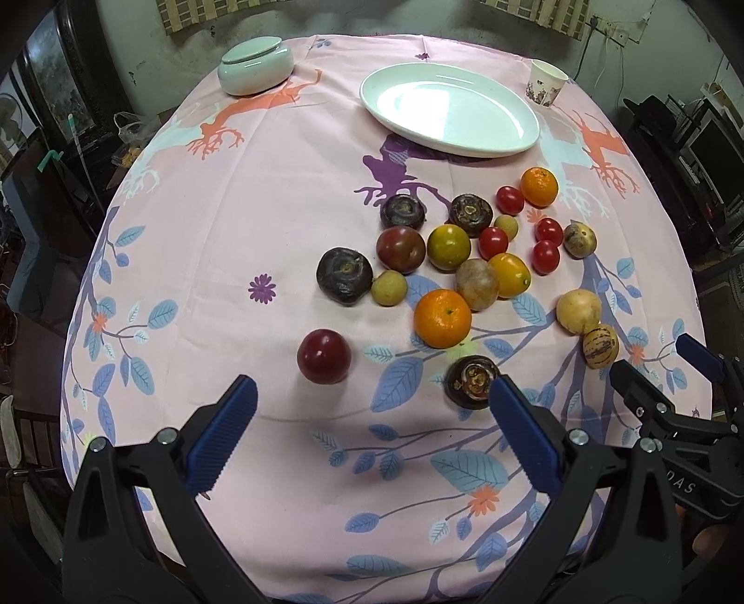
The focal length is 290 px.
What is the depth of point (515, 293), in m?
0.22
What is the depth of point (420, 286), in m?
0.24
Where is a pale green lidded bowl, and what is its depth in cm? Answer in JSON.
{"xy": [257, 66], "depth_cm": 32.4}
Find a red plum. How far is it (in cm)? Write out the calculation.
Pixel: (324, 357)
Opposite edges: (317, 384), (331, 330)
Size in pixels = √((331 - 317)² + (384 - 330)²) = 56 px
Physical size ≈ 4.0 cm
Distance from the camera = focal length × physical size / size in pixels = 290 × 4.0 / 56 = 20.7 cm
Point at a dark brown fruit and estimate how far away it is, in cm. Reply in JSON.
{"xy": [472, 381], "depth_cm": 19.6}
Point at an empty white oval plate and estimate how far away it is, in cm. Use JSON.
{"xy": [450, 115], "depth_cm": 33.5}
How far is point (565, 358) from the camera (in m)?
0.22
